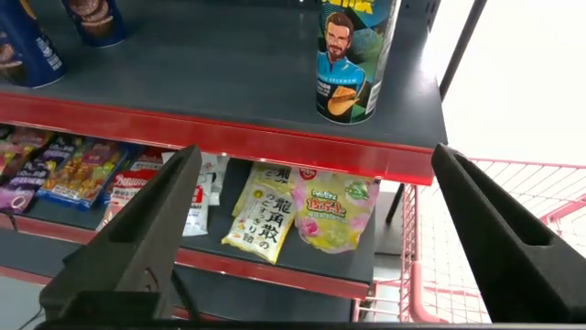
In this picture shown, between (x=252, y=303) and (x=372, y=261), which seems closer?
(x=372, y=261)

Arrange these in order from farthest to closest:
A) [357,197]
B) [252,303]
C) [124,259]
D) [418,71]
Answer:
[252,303], [357,197], [418,71], [124,259]

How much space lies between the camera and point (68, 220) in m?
0.726

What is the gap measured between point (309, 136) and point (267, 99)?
0.072 metres

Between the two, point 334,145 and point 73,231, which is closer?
point 334,145

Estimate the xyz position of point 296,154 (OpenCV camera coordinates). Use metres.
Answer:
(0.007, -0.011, 0.322)

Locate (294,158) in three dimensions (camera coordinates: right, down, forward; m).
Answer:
(0.005, -0.007, 0.324)

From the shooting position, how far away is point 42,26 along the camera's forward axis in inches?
19.63

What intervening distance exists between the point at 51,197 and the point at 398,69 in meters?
0.847

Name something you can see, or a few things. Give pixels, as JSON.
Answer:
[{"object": "cart", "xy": [458, 274]}]

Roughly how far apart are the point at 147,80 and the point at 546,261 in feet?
1.341

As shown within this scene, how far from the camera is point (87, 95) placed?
355 mm

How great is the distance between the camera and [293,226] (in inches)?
27.75

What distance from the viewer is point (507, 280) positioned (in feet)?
0.261

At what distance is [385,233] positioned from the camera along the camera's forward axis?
3.884 feet

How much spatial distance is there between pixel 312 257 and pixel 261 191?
7.79 inches

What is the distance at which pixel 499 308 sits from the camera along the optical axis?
83mm

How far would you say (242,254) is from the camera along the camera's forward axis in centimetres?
66.2
